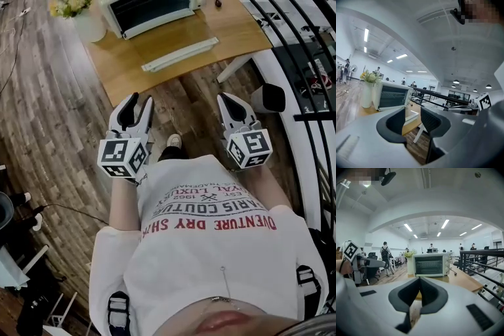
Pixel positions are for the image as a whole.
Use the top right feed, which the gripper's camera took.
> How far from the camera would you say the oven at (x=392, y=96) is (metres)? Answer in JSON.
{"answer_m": 0.45}
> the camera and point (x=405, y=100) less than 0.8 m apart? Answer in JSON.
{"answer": true}
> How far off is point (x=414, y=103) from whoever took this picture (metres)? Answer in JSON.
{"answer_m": 0.86}
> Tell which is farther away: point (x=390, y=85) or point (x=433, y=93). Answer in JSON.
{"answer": "point (x=433, y=93)"}
